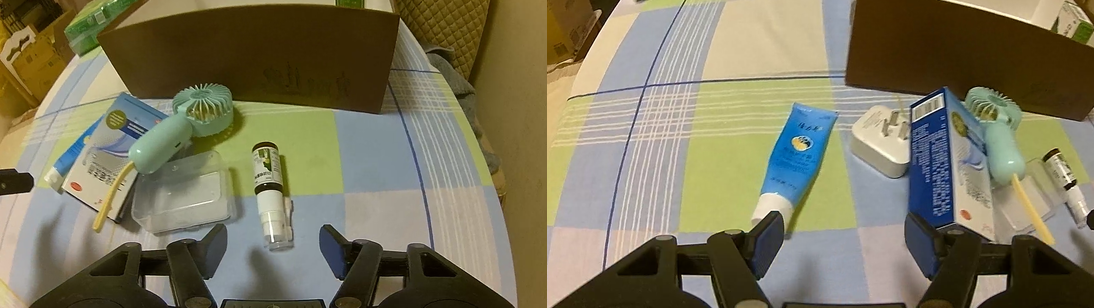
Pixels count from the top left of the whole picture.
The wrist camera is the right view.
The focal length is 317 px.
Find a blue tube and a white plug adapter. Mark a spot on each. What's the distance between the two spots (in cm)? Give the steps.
Blue tube: pixel (798, 156), depth: about 27.0 cm
White plug adapter: pixel (881, 142), depth: about 26.8 cm
Gap in the image plane: about 7.2 cm
Depth gap = 27.0 - 26.8 = 0.2 cm
Total distance = sqrt(gap in the image plane^2 + depth gap^2) = sqrt(7.2^2 + 0.2^2) = 7.2 cm
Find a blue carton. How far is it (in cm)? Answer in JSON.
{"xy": [946, 164], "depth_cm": 21.3}
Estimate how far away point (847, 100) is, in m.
0.33
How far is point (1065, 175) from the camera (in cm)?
27.2
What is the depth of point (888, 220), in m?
0.25
